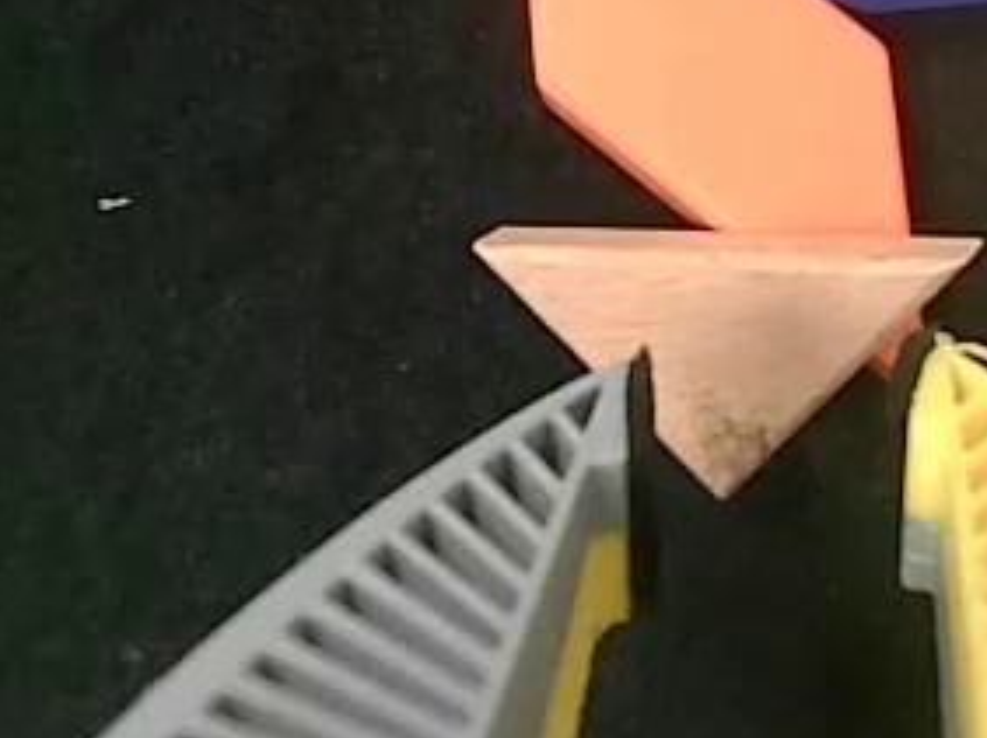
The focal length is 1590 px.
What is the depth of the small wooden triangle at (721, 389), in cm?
15.2
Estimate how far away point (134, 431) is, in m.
0.155
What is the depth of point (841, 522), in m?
0.153
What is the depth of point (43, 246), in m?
0.160
